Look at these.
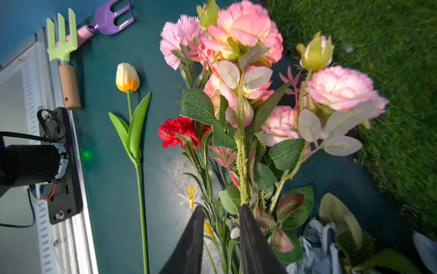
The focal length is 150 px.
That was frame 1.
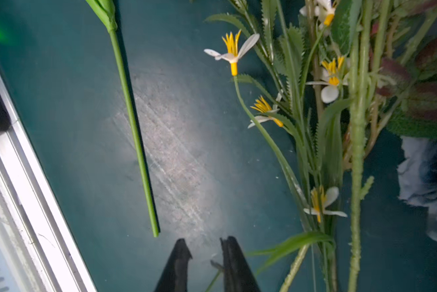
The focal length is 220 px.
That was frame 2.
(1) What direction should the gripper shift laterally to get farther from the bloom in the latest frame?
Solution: left
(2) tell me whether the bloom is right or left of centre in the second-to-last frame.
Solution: left
